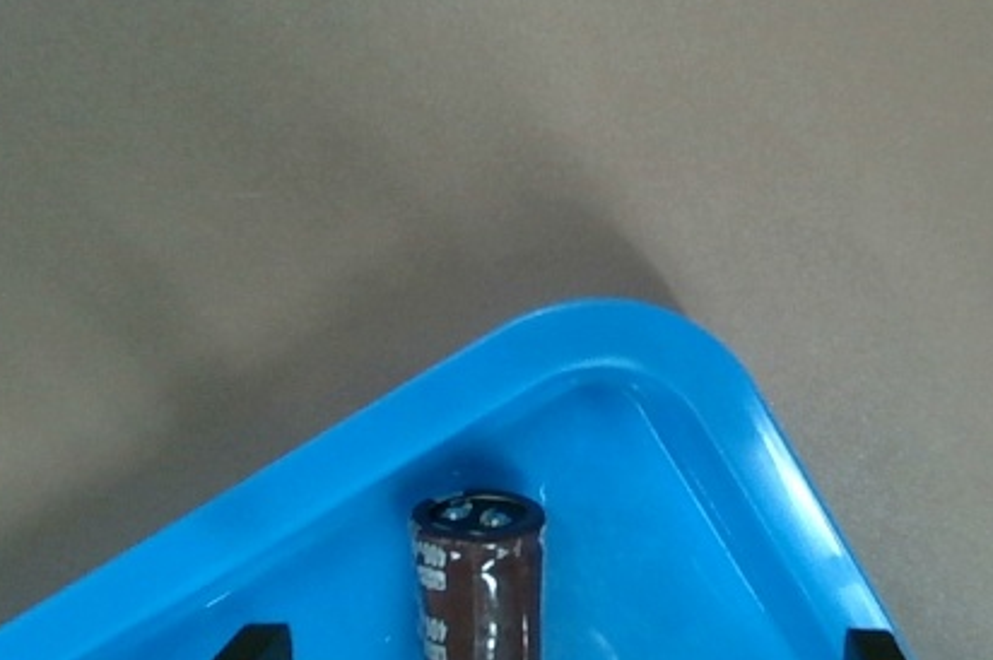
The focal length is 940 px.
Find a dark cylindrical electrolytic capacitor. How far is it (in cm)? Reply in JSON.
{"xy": [478, 543], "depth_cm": 18.9}
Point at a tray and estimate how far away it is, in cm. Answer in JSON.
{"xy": [707, 591], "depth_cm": 22.7}
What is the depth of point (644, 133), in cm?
20.7
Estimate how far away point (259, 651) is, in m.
0.14
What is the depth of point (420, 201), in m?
0.21
